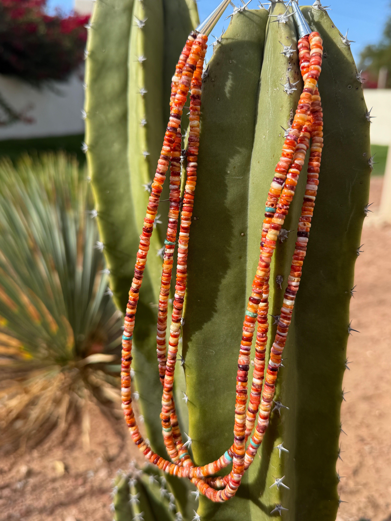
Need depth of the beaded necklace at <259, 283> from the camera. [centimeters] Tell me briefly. Somewhere near 27.1 centimeters.
